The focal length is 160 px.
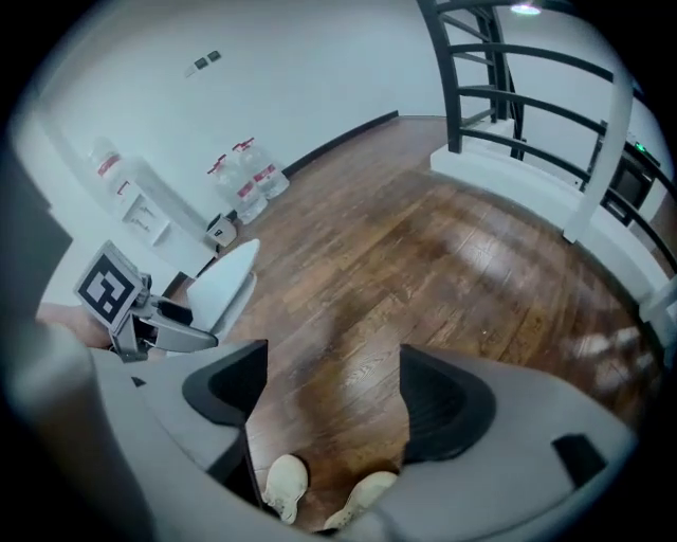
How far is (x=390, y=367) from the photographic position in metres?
0.342

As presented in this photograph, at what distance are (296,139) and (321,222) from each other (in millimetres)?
1193

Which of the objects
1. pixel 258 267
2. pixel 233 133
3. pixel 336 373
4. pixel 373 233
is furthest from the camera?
pixel 233 133

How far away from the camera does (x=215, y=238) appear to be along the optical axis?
3.428 ft

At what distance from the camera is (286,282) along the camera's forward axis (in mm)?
648

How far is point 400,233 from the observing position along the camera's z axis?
566 millimetres

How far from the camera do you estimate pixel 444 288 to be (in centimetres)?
39.5

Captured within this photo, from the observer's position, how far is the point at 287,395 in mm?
388

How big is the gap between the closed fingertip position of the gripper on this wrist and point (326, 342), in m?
0.379

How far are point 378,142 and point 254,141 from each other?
3.565 ft

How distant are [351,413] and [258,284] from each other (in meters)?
0.632

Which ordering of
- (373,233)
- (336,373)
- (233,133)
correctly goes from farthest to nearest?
(233,133) → (373,233) → (336,373)

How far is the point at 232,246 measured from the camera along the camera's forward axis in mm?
1083

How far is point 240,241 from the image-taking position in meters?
1.060

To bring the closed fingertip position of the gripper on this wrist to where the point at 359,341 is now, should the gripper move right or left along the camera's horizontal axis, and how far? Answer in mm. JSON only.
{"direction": "right", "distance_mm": 75}

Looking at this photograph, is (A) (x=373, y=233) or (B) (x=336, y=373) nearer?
(B) (x=336, y=373)

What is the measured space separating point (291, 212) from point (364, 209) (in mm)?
502

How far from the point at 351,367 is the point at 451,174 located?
94.9cm

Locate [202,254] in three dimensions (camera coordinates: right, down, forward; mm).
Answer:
(-1028, -100, 1032)

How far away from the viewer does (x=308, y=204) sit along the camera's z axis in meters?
0.951

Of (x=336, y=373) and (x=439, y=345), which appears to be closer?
(x=439, y=345)

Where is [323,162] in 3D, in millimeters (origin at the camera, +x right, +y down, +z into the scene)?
(-107, -997, 1352)

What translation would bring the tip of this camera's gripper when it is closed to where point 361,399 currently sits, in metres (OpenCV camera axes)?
(0.073, 0.272, 0.216)

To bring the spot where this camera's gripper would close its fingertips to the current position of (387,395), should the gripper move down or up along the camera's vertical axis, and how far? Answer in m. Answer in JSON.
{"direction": "down", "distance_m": 0.249}

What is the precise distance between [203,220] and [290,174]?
960 mm

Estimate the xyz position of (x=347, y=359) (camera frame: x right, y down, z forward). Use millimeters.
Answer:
(35, 250, 396)

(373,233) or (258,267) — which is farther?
(258,267)
